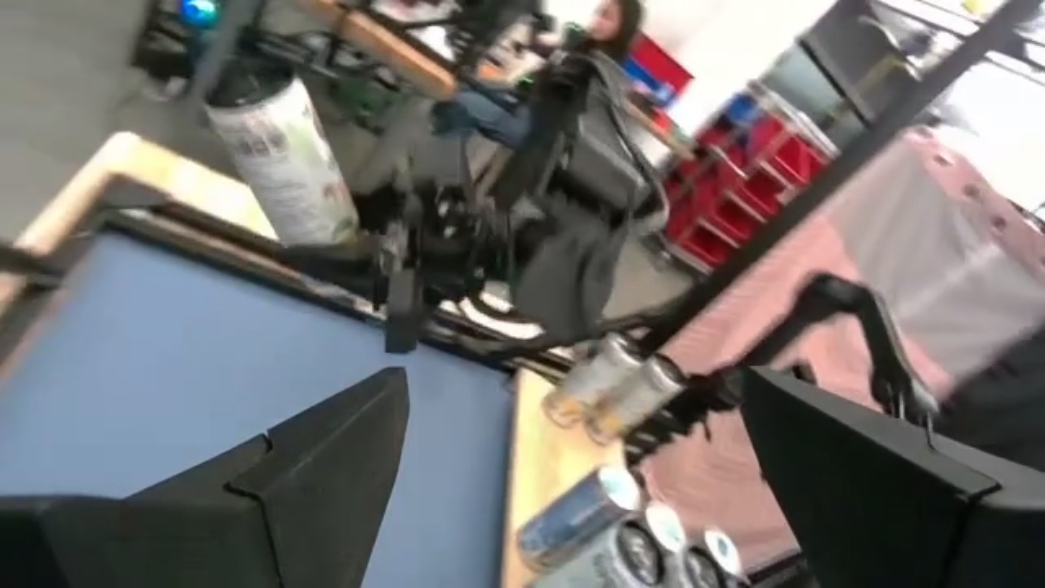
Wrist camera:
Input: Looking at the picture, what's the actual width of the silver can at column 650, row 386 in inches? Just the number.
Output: 2.2
